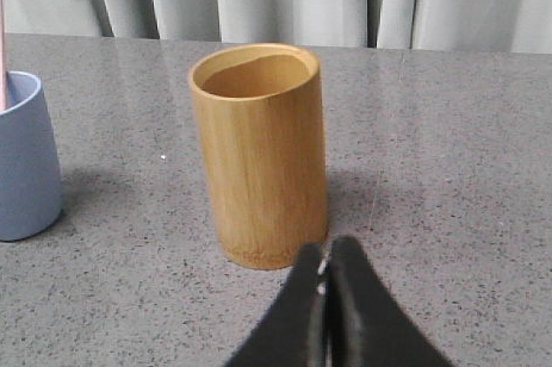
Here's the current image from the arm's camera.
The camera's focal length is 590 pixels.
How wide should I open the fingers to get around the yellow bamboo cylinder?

0.073 metres

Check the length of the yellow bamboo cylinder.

0.148 metres

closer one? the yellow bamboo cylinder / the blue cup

the yellow bamboo cylinder

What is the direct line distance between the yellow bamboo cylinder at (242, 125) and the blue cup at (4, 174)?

0.177 metres

